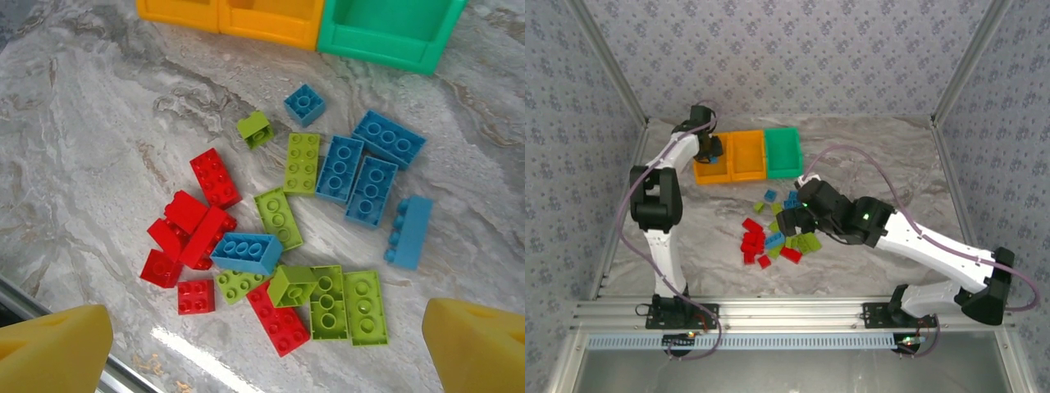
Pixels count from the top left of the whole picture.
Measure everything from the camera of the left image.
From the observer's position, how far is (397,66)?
0.324 m

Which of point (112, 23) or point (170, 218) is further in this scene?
point (112, 23)

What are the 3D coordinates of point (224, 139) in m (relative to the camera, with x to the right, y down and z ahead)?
(-0.045, -0.067, 0.372)

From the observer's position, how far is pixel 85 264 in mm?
366

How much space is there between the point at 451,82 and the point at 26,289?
53.2cm

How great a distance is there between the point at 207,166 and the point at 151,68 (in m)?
0.179

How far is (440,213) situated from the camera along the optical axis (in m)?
0.304

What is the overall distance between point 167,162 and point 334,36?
232mm

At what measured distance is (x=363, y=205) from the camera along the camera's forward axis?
304 millimetres

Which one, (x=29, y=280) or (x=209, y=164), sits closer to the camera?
(x=209, y=164)

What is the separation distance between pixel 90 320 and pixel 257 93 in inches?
13.19

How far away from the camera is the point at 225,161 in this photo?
36.4 cm

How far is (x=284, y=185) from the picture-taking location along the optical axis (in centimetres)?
32.2

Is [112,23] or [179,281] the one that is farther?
[112,23]

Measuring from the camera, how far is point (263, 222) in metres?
0.325

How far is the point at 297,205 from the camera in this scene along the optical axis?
334 mm

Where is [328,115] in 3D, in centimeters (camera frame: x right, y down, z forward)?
(7.1, -9.1, 35.3)
